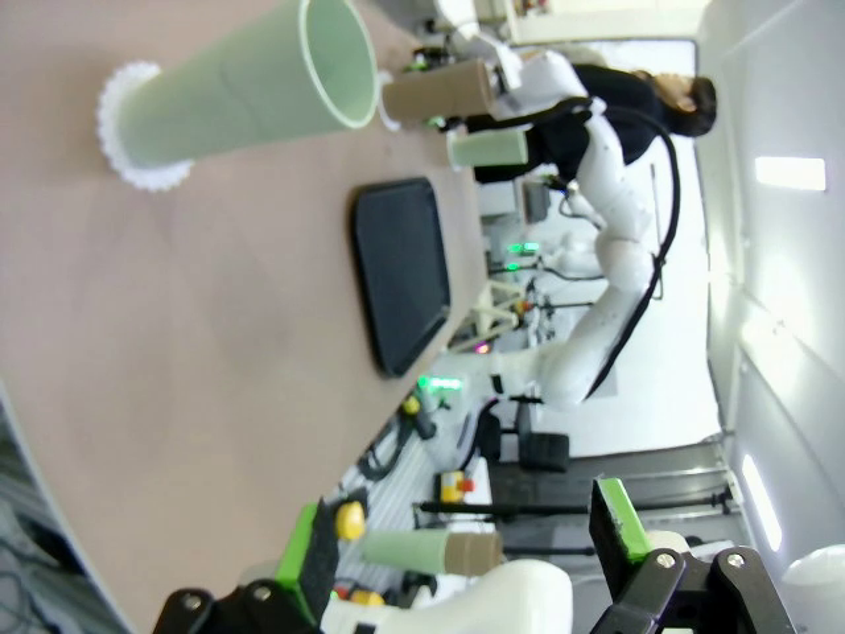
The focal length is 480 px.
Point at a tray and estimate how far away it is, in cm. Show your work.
Location: (403, 270)
Edge pixels: (387, 183), (415, 360)
Size in pixels = √((415 - 387)² + (360 - 183)²) = 179 px
True size ≈ 26.4 cm
Distance from the camera = focal length · true size / size in pixels = 480 · 26.4 / 179 = 70.8 cm
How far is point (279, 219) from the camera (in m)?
0.45
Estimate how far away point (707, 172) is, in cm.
317.9
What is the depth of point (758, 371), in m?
3.07
